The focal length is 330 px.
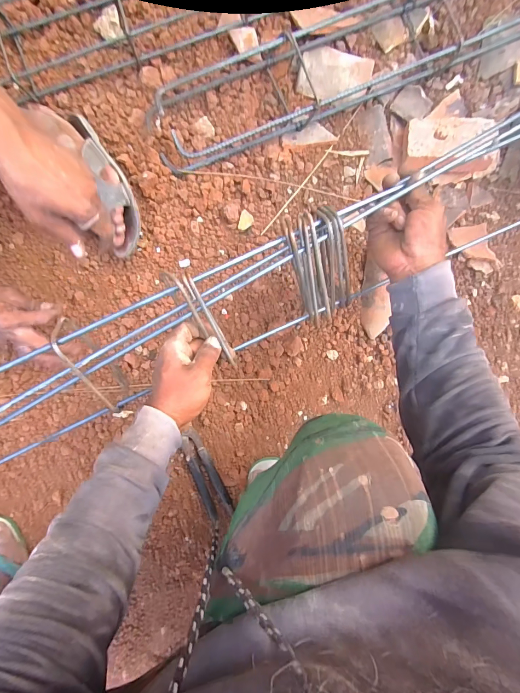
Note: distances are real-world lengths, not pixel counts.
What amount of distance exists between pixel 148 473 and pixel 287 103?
0.72m

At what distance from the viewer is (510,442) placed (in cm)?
33.5

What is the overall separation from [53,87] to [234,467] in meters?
0.82

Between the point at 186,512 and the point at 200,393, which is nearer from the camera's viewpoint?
the point at 200,393

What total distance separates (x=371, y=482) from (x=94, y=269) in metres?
0.62

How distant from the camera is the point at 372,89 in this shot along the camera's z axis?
65.6 centimetres

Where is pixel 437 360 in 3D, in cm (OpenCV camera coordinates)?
(20.6, 1.6, 38.7)

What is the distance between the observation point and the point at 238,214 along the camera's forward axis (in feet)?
2.14

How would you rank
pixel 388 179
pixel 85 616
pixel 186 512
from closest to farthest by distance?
pixel 85 616
pixel 388 179
pixel 186 512

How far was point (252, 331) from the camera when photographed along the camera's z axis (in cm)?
64.8

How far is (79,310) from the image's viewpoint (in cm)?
64.4

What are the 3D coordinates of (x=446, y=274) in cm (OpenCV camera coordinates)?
(22.6, -8.7, 40.3)

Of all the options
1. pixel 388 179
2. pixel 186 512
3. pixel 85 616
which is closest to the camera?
pixel 85 616

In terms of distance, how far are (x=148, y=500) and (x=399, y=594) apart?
24.5 centimetres

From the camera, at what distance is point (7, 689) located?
0.24m

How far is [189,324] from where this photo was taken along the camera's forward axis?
1.451ft

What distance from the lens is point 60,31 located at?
653 mm

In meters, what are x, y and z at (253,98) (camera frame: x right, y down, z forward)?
(-0.014, -0.495, 0.661)

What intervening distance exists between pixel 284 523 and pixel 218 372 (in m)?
0.41

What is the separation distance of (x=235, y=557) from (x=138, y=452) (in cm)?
14.2

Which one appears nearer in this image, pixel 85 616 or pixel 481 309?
pixel 85 616

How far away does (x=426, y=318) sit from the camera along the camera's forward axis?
0.40m

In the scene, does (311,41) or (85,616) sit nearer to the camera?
(85,616)
